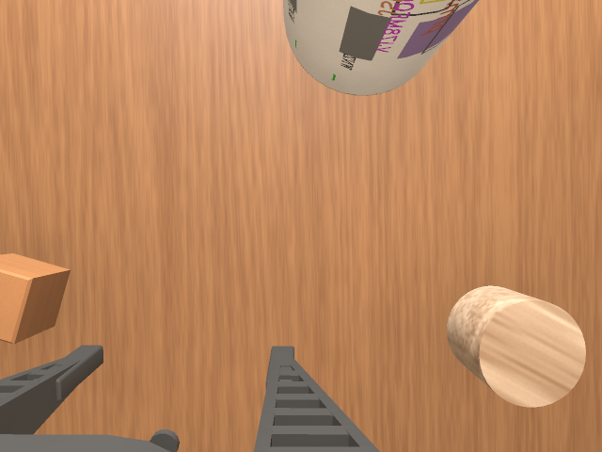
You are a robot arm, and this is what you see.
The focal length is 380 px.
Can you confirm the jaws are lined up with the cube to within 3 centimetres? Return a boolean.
False
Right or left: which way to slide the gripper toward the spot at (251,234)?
right
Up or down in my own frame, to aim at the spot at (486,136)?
up
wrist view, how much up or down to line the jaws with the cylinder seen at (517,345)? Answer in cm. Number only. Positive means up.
0.4
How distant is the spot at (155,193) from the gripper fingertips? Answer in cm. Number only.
6.9
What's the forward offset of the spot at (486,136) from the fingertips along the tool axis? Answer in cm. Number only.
3.3
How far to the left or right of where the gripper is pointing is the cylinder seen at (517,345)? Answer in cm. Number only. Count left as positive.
-12.0
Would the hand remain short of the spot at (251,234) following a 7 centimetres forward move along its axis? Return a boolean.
False
